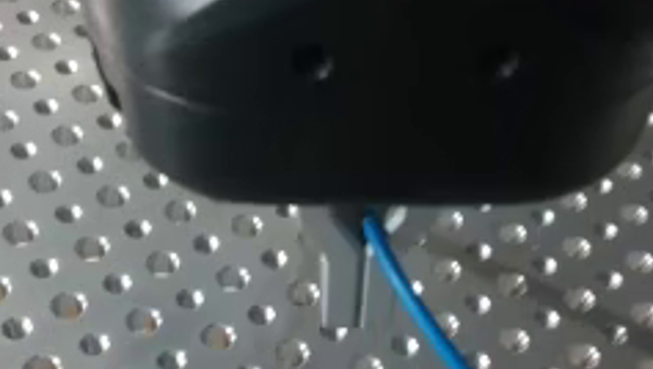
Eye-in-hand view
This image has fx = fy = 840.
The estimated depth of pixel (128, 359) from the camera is 8.2 in.
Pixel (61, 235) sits 9.1 in from the camera.
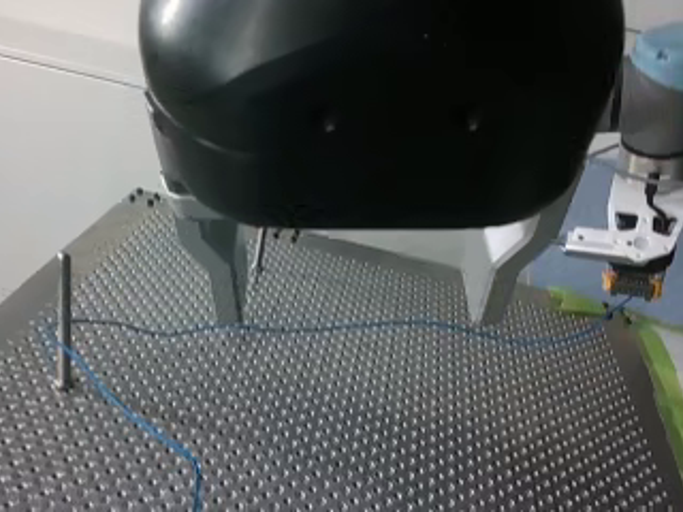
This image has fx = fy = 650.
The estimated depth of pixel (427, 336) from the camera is 34.0 in.
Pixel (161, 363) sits 27.7 in from the camera.
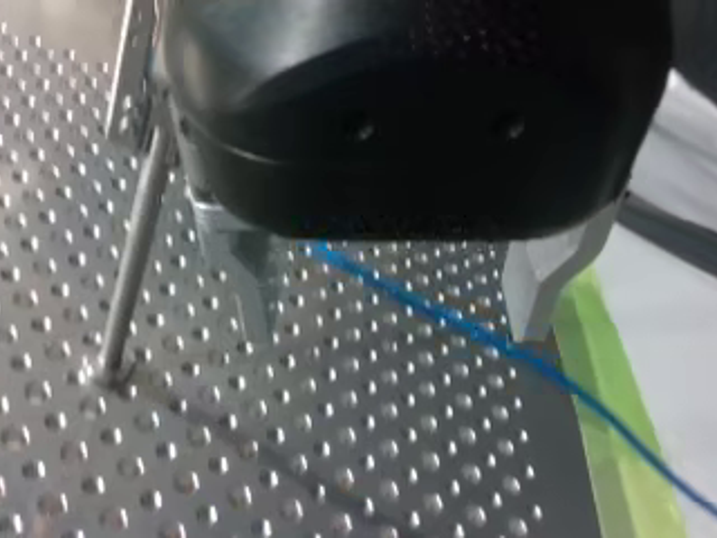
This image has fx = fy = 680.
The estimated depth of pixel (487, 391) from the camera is 13.5 in.
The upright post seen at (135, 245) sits 8.7 in from the camera.
